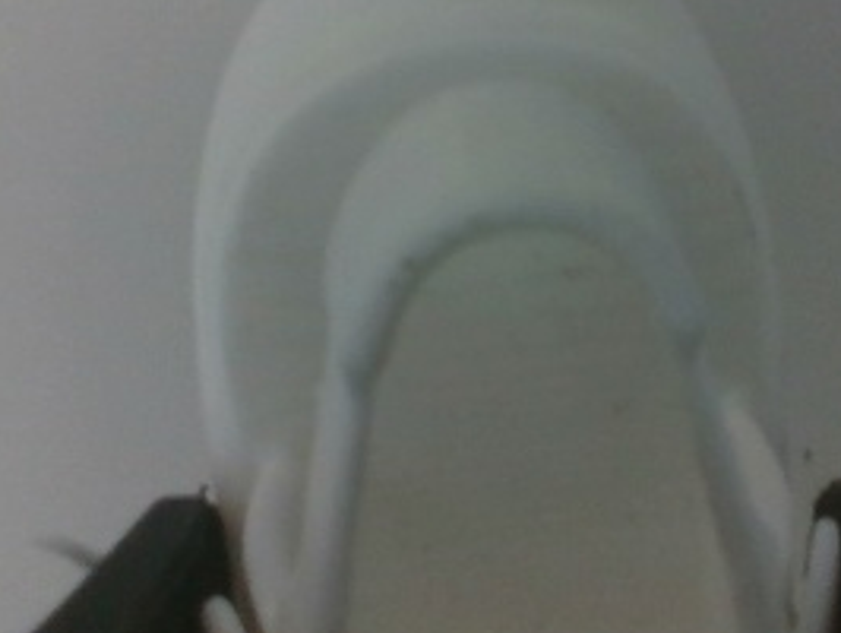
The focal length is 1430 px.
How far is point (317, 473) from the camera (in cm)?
12.5
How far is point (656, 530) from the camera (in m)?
0.119
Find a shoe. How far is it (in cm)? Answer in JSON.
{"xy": [516, 631], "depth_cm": 11.8}
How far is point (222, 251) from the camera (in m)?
0.145
